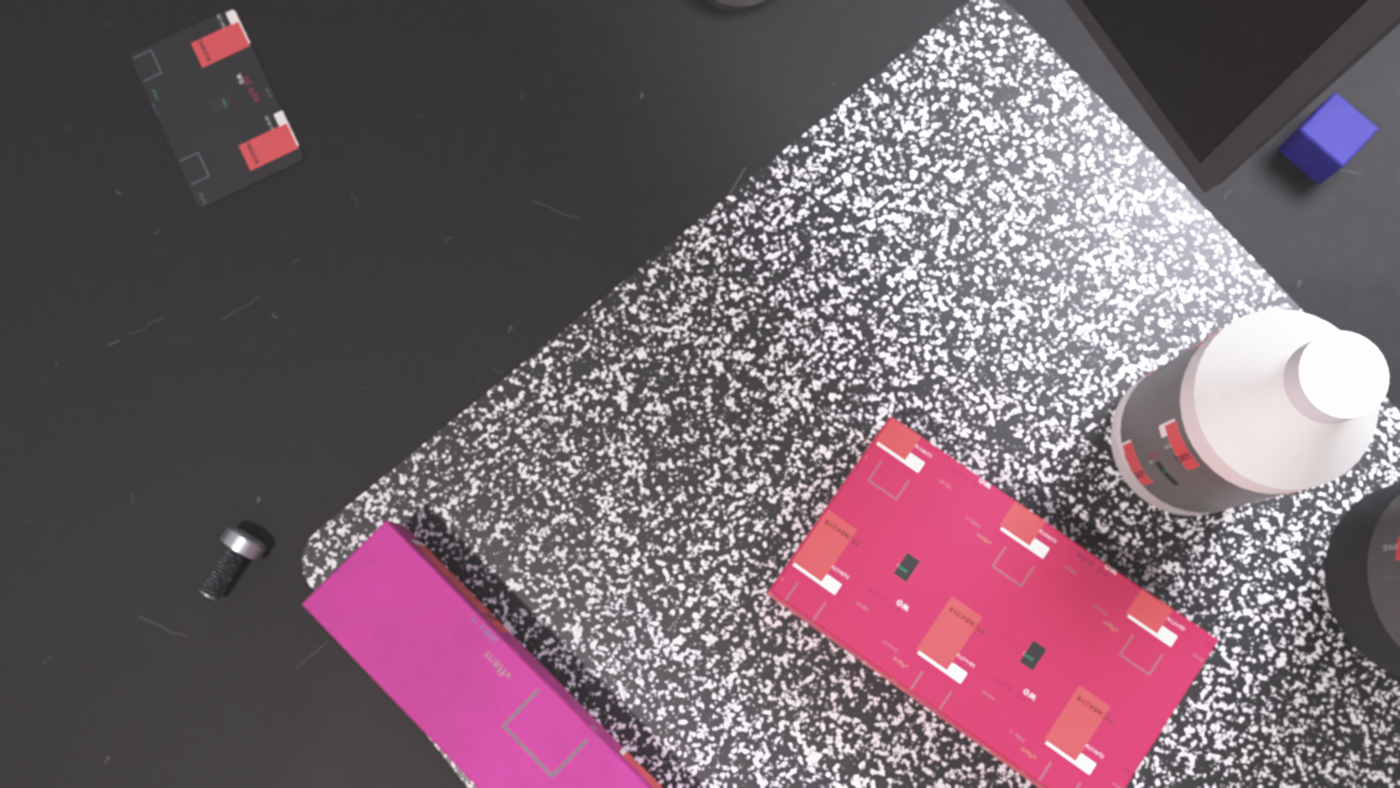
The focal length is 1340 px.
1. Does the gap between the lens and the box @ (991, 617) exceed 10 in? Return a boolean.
True
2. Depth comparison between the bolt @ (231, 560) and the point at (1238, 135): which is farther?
bolt @ (231, 560)
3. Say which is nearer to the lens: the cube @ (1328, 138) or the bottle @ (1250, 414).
bottle
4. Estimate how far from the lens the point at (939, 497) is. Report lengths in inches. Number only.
22.2
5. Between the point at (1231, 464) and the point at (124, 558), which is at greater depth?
point at (124, 558)
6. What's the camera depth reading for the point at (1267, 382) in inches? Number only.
18.7
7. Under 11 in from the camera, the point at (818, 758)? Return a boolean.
False
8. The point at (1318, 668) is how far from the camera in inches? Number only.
23.1
